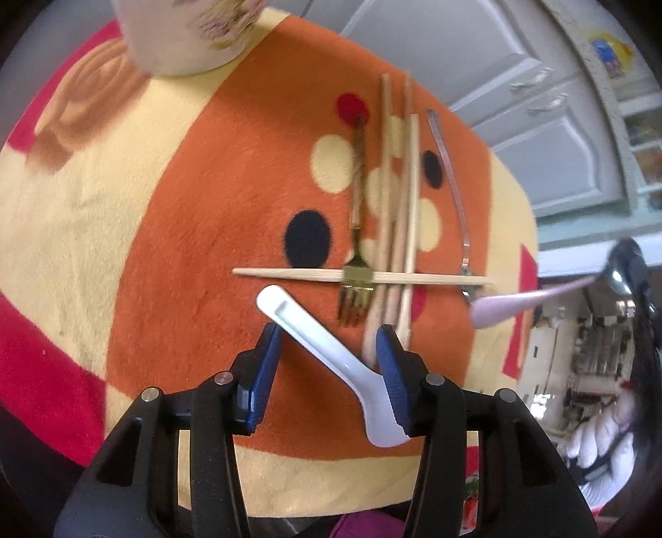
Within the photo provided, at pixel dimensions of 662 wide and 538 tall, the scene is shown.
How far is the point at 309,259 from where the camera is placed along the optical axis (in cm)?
13.8

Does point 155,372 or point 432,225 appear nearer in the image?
point 155,372

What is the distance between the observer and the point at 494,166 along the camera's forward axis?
238 mm

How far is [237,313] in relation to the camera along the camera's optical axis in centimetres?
12.0

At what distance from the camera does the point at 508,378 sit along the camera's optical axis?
224 millimetres

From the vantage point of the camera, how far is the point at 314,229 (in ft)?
0.461

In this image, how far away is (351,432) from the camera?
5.50 inches

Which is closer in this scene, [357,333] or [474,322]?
[474,322]

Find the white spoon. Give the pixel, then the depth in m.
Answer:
(331, 356), 0.136 m

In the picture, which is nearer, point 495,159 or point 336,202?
point 336,202

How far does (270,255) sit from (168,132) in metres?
0.096

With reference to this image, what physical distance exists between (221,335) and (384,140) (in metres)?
0.167

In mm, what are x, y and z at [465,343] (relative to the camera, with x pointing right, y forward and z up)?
(117, 188, -62)

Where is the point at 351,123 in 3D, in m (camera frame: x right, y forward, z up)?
(0.017, 0.158, 0.104)

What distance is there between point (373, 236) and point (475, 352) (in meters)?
0.147

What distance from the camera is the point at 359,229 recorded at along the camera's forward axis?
151 millimetres

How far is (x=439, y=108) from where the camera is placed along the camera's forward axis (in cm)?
20.5

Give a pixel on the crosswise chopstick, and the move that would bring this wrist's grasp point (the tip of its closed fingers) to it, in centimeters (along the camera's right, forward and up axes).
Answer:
(317,275), offset (-0.5, 0.5, 3.2)

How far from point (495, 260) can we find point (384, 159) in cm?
15.5
